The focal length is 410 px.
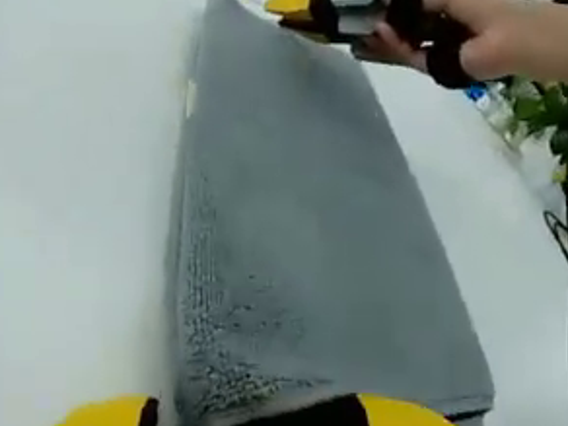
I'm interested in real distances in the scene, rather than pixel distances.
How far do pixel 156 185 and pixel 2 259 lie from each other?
82mm

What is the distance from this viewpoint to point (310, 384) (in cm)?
12.7

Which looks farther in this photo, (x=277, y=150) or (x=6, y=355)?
(x=277, y=150)

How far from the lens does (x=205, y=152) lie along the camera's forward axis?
0.603 feet

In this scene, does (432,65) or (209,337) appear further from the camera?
(432,65)

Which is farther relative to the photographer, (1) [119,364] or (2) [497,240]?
(2) [497,240]

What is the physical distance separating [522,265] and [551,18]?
0.300 metres

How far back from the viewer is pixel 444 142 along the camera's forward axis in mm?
502

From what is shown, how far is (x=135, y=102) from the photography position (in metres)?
0.214

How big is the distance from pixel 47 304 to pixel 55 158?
7.0 centimetres

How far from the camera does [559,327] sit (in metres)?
0.379

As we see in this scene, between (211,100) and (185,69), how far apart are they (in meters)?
0.067

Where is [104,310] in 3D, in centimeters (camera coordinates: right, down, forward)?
(-6.4, 3.5, 13.5)

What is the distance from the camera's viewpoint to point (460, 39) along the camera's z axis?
25.0 cm

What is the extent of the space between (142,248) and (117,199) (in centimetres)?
2.6

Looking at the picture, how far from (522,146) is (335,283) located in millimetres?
879

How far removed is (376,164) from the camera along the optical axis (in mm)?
273

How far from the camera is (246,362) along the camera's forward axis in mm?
121

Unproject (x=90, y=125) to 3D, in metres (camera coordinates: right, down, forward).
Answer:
(-0.095, -0.043, 0.184)

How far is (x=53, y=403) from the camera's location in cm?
10.4

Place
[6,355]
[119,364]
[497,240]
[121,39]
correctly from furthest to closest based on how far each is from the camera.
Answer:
[497,240]
[121,39]
[119,364]
[6,355]

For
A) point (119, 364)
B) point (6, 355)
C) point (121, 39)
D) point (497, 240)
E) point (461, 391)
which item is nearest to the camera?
point (6, 355)

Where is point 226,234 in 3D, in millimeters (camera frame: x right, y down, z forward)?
(-22, 8, 157)
